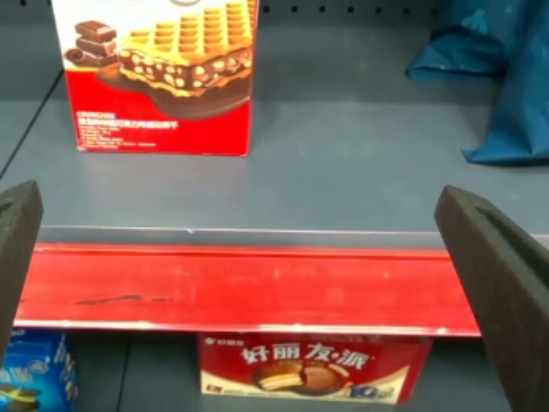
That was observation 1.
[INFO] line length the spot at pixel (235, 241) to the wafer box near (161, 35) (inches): 4
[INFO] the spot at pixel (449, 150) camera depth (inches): 13
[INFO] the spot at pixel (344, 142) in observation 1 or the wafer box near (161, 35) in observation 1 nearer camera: wafer box near (161, 35) in observation 1
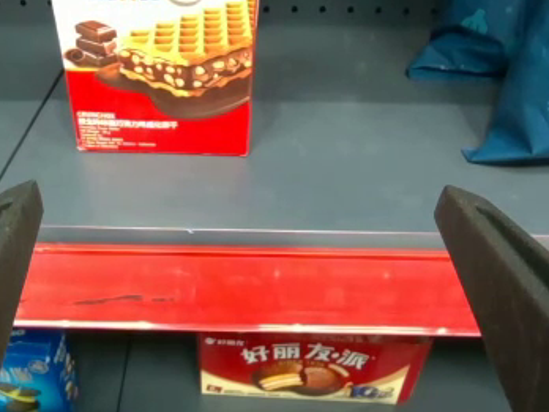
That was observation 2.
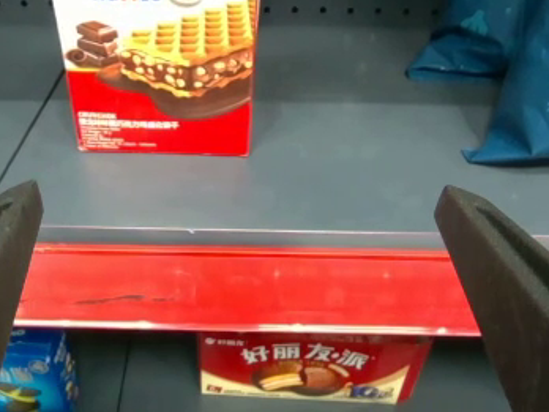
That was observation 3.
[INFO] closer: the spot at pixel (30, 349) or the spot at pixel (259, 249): spot at pixel (259, 249)
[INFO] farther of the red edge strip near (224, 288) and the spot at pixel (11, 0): spot at pixel (11, 0)
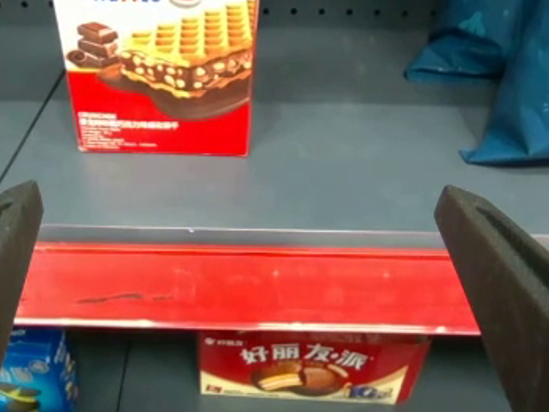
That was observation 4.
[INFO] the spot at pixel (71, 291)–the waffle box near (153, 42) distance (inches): 5
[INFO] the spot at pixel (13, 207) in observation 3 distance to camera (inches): 4
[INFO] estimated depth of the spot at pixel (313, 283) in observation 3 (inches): 10
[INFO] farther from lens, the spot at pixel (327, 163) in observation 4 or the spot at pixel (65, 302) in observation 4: spot at pixel (327, 163) in observation 4
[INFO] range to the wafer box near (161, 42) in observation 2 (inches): 11
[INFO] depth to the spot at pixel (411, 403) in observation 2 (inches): 26
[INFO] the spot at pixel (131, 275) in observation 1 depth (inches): 10
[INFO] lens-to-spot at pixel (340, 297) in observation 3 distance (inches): 11
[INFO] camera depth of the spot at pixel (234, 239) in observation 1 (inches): 10
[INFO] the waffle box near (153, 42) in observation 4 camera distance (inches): 11
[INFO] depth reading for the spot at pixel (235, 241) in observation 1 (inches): 10
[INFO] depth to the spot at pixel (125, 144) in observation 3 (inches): 12
